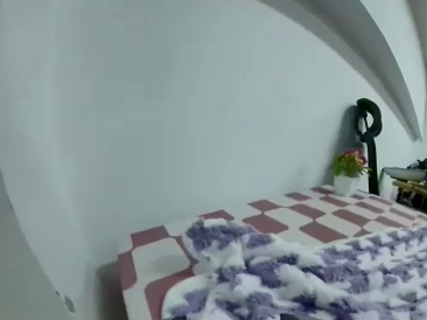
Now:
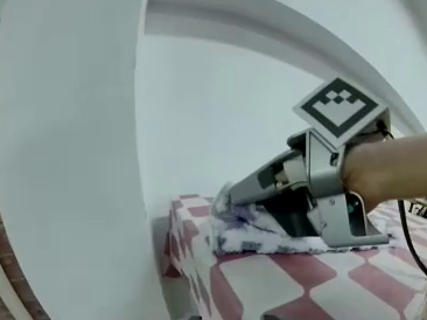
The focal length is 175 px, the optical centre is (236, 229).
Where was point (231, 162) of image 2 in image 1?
[214, 162]
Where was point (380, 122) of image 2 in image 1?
moved
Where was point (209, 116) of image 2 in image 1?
[172, 86]
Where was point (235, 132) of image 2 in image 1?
[217, 112]
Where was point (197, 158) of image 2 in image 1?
[157, 160]
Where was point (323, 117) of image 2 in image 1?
moved
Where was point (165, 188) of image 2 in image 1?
[109, 220]
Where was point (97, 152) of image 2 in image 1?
out of view
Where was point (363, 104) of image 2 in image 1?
moved
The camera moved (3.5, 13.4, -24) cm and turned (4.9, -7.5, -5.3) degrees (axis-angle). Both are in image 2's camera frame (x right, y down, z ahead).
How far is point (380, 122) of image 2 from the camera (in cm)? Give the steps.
Same point in image 1: it moved, so can't triangulate
Depth ≈ 11.6 cm
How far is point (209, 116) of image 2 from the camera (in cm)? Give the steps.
Same point in image 1: (172, 86)
Lens distortion: too large to triangulate
Depth ≈ 56.3 cm
